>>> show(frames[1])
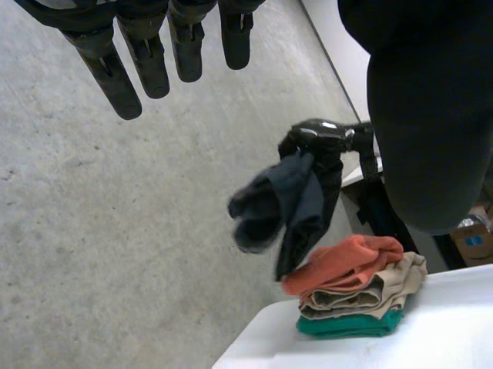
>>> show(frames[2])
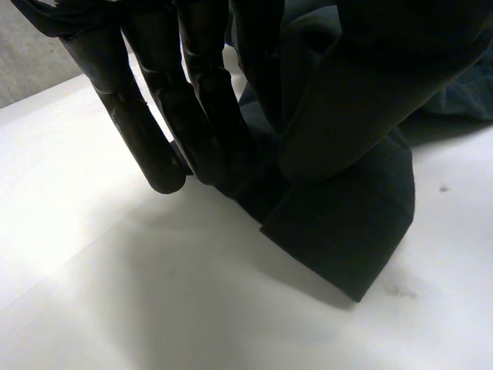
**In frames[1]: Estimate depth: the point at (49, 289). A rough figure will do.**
0.5 metres

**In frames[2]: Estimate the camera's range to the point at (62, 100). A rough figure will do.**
0.4 metres

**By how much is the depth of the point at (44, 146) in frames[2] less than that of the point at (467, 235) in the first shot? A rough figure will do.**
1.3 metres

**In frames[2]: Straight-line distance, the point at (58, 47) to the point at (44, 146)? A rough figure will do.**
0.4 metres

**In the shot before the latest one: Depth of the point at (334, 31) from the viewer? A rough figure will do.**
2.3 metres

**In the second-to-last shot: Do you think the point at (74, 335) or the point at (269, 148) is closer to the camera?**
the point at (74, 335)

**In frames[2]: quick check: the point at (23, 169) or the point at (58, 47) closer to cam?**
the point at (23, 169)

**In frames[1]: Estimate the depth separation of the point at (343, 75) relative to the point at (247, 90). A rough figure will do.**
1.0 metres

